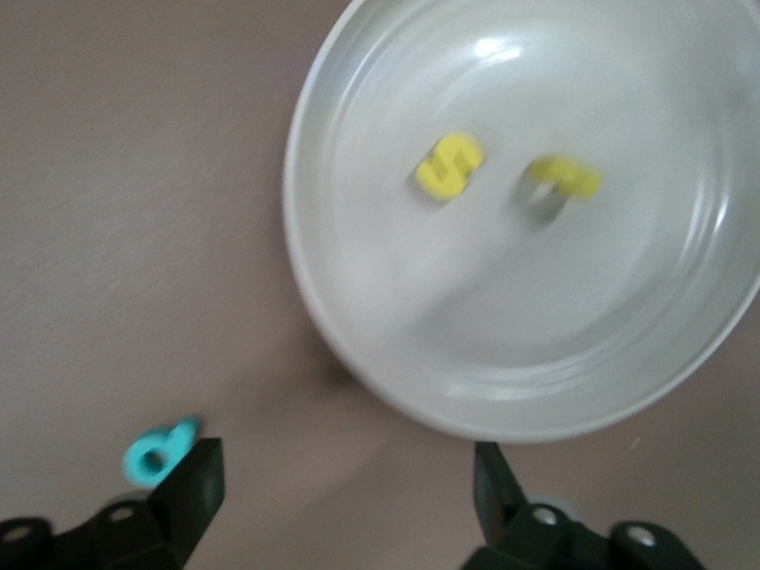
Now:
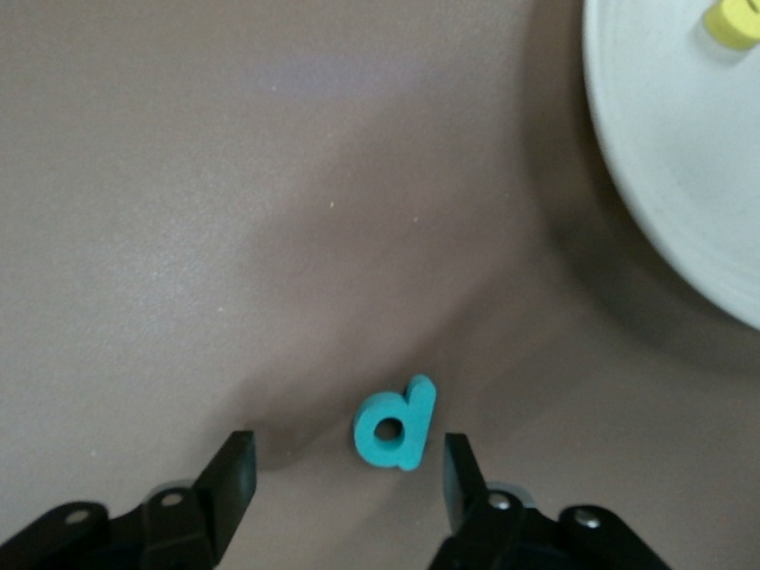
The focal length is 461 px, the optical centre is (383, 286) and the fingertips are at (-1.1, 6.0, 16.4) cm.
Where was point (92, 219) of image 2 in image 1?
out of view
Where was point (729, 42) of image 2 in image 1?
[430, 196]
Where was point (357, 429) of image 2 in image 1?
[124, 459]
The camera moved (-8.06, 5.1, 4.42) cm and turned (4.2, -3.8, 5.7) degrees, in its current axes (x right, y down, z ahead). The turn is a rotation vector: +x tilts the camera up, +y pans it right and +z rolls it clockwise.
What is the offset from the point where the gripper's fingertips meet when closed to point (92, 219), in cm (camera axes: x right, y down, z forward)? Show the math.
Match in image 1: out of view, so can't triangulate
Depth by eye ≈ 14.9 cm
Right of the camera = (x − centre x) × depth ÷ focal length = (92 − 383) × 14.9 ÷ 461 = -9.4 cm
Down from the camera = (y − centre y) × depth ÷ focal length = (219 − 286) × 14.9 ÷ 461 = -2.2 cm
From the fingertips = (right, down, depth) − fingertips = (-9.4, -2.2, 14.9) − (-1.1, 6.0, 16.4) = (-8.3, -8.2, -1.5) cm
Between the fingers? no
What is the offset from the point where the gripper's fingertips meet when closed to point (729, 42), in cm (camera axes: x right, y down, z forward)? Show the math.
Match in image 1: (430, 196)
Lens distortion: small
With the camera's turn undone = (430, 196) rotated by (-4.2, 3.8, -5.7) degrees = (453, 224)
Shift in x = 453 − 729 = -276 px
Pixels from centre = 453 − 383 = 70 px
Depth = (focal length × move right − pixels from centre × move ahead) ÷ shift = (461 × (-8.06) − 70 × 4.42) ÷ (-276) = (-3715.66 − 309.4) ÷ (-276) = -4025.06 ÷ (-276) = 14.6 cm
Right of the camera ≈ 11.1 cm
Down from the camera ≈ -7.8 cm
From the fingertips = (right, down, depth) − fingertips = (11.1, -7.8, 14.6) − (-1.1, 6.0, 16.4) = (12.2, -13.8, -1.8) cm
Between the fingers? no
